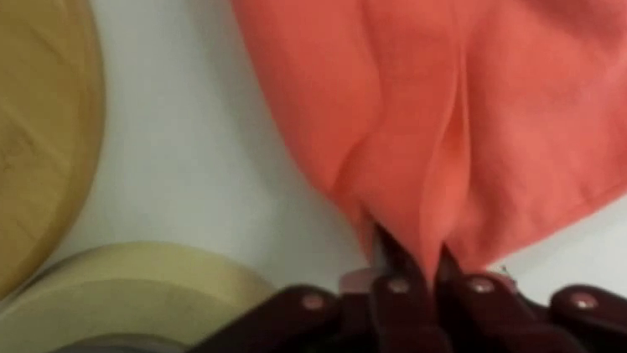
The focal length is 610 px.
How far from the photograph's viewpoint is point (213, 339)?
108 millimetres

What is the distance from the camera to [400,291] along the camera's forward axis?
0.413ft

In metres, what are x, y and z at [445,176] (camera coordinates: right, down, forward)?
(0.034, 0.000, 0.161)

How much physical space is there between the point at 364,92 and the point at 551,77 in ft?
0.16

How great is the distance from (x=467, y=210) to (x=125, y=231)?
4.10 inches

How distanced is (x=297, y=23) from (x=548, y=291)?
4.54 inches

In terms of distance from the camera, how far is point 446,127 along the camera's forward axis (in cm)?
16.2

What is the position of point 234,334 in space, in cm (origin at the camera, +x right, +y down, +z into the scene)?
(-1.4, 2.8, 11.0)

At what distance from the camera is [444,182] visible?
0.16 metres

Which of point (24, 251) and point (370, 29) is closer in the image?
point (370, 29)

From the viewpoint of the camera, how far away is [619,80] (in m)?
0.17

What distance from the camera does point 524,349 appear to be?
10.0 cm

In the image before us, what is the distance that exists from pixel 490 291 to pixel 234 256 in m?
0.09

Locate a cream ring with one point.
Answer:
(143,292)

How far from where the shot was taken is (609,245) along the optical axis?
0.628ft

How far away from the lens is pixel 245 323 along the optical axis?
0.11 meters

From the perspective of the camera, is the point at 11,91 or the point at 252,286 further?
the point at 252,286
